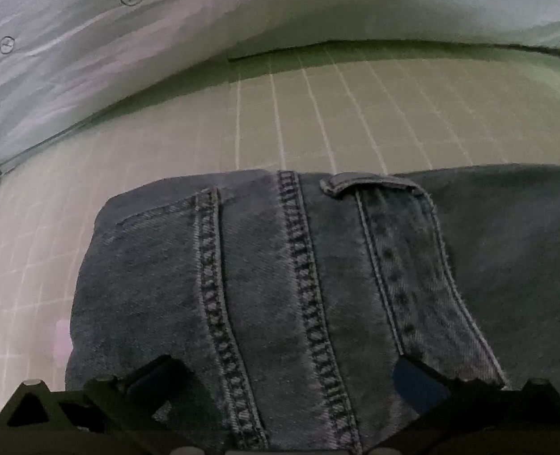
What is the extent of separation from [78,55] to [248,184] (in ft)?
1.164

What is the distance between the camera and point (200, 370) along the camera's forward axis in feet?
0.392

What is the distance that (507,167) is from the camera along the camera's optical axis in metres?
0.180

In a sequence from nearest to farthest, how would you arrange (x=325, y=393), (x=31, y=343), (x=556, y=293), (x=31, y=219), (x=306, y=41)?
1. (x=325, y=393)
2. (x=556, y=293)
3. (x=31, y=343)
4. (x=31, y=219)
5. (x=306, y=41)

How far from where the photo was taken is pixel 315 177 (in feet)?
0.514

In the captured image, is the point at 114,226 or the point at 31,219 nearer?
the point at 114,226

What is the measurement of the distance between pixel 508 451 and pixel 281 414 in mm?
82

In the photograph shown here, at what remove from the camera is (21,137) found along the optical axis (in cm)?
37.5

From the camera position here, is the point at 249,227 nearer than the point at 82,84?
Yes

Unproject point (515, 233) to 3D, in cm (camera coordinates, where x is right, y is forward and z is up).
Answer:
(13.9, 16.1, 0.2)

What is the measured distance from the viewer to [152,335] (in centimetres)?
12.8

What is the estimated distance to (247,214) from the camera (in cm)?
14.7

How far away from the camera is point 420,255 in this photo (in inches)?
5.19

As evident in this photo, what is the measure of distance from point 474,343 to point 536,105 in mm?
331

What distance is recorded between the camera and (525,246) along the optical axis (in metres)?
0.155

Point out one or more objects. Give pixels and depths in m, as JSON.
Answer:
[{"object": "jeans", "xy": [286, 295], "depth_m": 0.127}]

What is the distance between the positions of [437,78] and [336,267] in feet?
0.997

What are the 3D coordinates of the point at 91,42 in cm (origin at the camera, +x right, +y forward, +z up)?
(-22.9, 31.4, 23.9)
